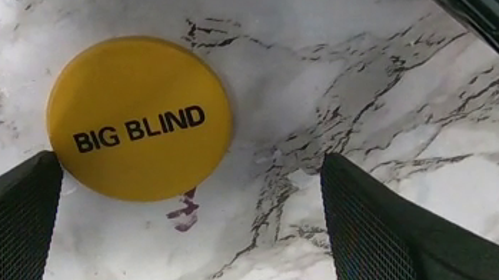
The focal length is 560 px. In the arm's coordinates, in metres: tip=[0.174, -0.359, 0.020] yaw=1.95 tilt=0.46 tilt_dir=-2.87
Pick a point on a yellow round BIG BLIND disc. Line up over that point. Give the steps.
Yellow round BIG BLIND disc: pixel (139, 109)
Spot straight below the gripper: (189, 165)
Offset right in the image ≈ -0.013 m
Offset up in the image ≈ 0.017 m
Image right, in the arm's axes = (cos(yaw), sin(yaw)) = (cos(1.95), sin(1.95)) = (-0.370, 0.929)
Image up, in the arm's axes = (-sin(yaw), cos(yaw)) = (-0.929, -0.370)
Move = offset right * image right + offset up * image up = -0.013 * (-0.370, 0.929) + 0.017 * (-0.929, -0.370) = (-0.011, -0.018) m
Target = tip + move = (0.174, -0.359) + (-0.011, -0.018) = (0.163, -0.377) m
Length of the move = sqrt((-0.011)^2 + (-0.018)^2) = 0.021 m
Already lined up (within 0.02 m)? 0.021 >= 0.02, so no
